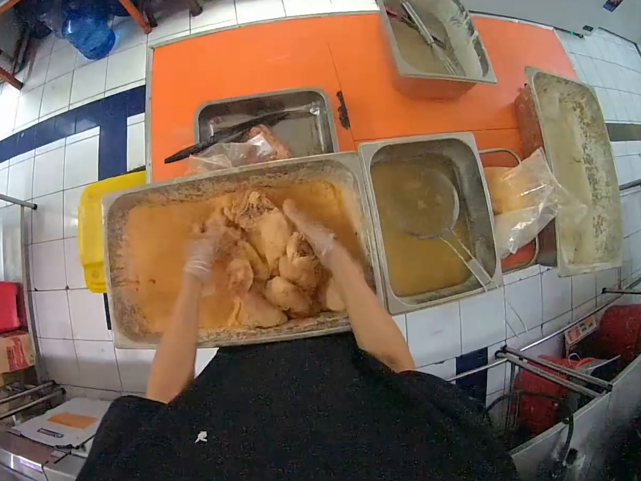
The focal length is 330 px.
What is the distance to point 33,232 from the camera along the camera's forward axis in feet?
4.474

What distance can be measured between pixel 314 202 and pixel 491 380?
58.67 inches

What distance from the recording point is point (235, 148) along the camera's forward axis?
62.6cm

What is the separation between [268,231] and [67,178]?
1.571 metres

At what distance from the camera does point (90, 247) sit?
0.886 m

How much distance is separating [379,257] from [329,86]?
1.461 feet

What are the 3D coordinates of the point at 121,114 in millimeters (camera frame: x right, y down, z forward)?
(-1101, -710, 1491)

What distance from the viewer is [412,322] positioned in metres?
1.493

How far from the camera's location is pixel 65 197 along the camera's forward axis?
1410 mm

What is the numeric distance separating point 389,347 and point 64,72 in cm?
235.0

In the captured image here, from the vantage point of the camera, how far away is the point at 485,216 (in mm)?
611

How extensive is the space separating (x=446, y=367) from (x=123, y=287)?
1499 mm

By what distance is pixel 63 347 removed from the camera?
1348 mm

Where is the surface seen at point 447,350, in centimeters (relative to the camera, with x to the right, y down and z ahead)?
(65.5, 55.2, 149.8)

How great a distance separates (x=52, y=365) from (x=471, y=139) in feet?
7.068

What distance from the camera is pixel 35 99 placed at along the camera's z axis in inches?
55.53

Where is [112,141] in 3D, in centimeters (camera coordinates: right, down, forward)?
(-112.2, -53.9, 146.3)

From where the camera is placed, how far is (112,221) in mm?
552
